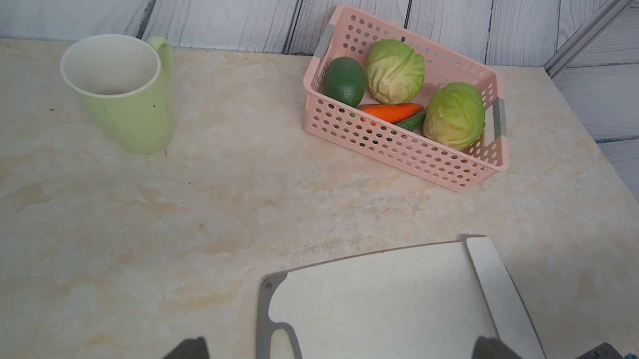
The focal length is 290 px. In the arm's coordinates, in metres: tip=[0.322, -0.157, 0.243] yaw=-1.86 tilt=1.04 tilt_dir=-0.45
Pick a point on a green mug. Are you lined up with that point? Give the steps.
Green mug: pixel (127, 113)
Where the gripper would land if lowered straight down: (271, 358)
Gap right in the picture ≈ -0.166 m
Gap up in the picture ≈ 0.191 m
Picture right, in the arm's axes = (cos(yaw), sin(yaw)) = (cos(-1.86), sin(-1.86)) = (-0.285, -0.958)
Picture up, in the arm's axes = (-sin(yaw), cos(yaw)) = (0.958, -0.285)
Move = gap right × picture right + gap up × picture up = -0.166 × (-0.285, -0.958) + 0.191 × (0.958, -0.285) = (0.230, 0.105) m
Target = tip + move = (0.322, -0.157) + (0.230, 0.105) = (0.552, -0.052) m
Length of the move = √(0.230² + 0.105²) = 0.253 m
Lined up (within 0.02 m)? 0.253 ≥ 0.02, so no
